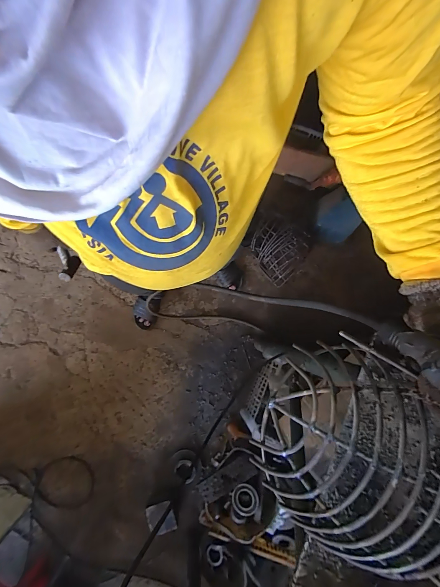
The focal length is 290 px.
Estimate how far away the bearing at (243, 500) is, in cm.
98.9
